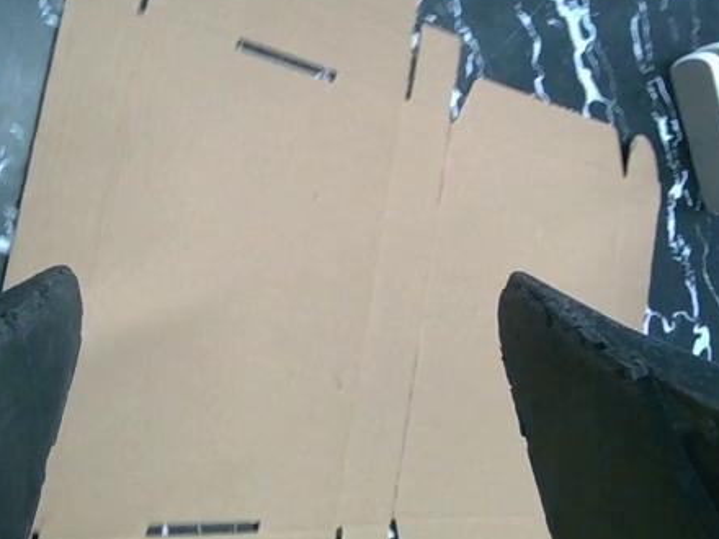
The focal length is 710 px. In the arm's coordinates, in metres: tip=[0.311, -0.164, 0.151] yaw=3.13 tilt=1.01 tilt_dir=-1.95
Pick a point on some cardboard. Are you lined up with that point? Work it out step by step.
Cardboard: at (293, 226)
Spot straight below the gripper: (110, 248)
Error right in the image: about 0.078 m
Error up in the image: about 0.008 m
Image right, in the arm's axes = (cos(yaw), sin(yaw)) = (cos(3.13), sin(3.13)) = (-1.000, 0.012)
Image up, in the arm's axes = (-sin(yaw), cos(yaw)) = (-0.012, -1.000)
Move = error right * image right + error up * image up = 0.078 * (-1.000, 0.012) + 0.008 * (-0.012, -1.000) = (-0.078, -0.007) m
Goal = tip + move = (0.311, -0.164) + (-0.078, -0.007) = (0.233, -0.171) m
Distance to move = sqrt((-0.078)^2 + (-0.007)^2) = 0.078 m
Lined up (within 0.02 m)? 0.078 >= 0.02, so no
